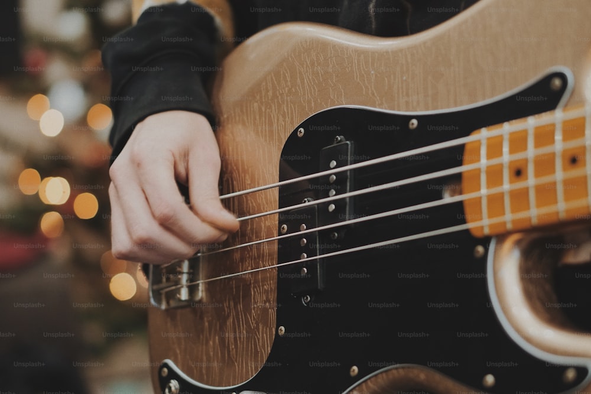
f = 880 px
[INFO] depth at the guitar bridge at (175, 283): 66.8 centimeters
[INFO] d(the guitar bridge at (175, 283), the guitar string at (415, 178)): 22.7 centimeters
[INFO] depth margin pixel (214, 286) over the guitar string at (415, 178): 12.0 centimeters
